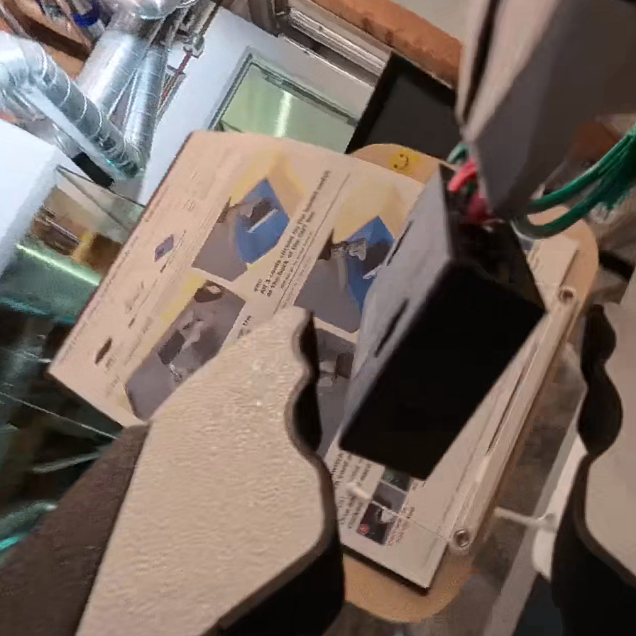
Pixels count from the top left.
Does point (598,275) lie beyond 1000 mm of the camera?
Options: Yes | No
Answer: Yes
From where this photo was taken, how far away is point (210,282)?
Options: 988 mm | 288 mm | 155 mm | 533 mm
Answer: 533 mm
Point (20,579) is how far from the camera?
Options: 76 mm | 250 mm | 138 mm
Answer: 76 mm
Would you say point (453,77) sits under 7000 mm away from the camera?
Options: No | Yes
Answer: Yes
Point (405,374) and point (232,460): which of them is farther from the lens?
Options: point (232,460) | point (405,374)
Answer: point (405,374)
How far is point (371,371) from me, looking through this camera?
Options: 66 mm | 132 mm
Answer: 132 mm
